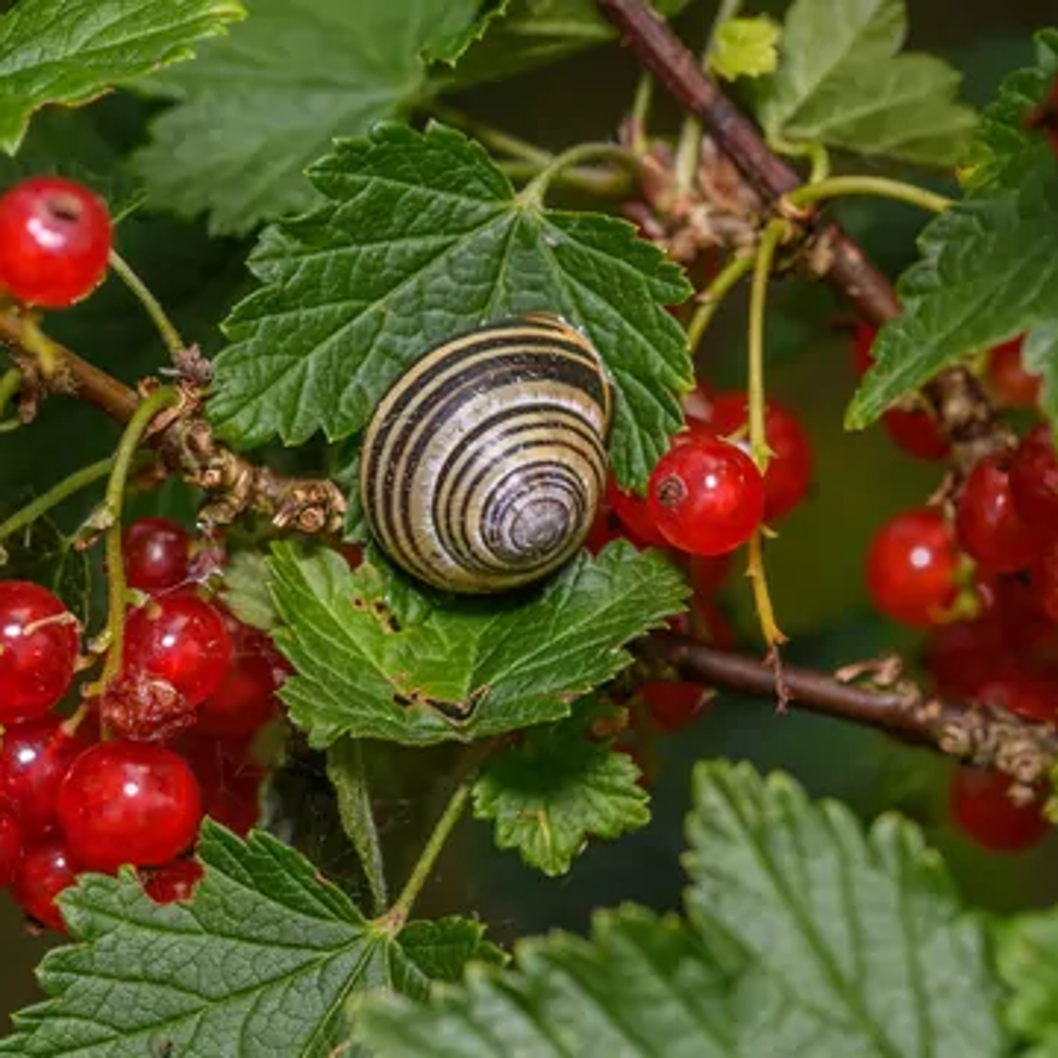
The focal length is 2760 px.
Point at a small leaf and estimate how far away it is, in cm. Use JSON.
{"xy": [433, 289], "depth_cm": 21.5}
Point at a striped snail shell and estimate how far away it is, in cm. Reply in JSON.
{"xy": [489, 456], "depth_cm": 20.8}
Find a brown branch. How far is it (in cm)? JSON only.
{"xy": [180, 442], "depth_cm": 20.8}
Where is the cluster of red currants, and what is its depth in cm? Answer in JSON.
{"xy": [13, 254], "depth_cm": 18.5}
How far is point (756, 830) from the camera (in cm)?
18.0
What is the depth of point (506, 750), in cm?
21.4
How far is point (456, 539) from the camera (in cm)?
20.8
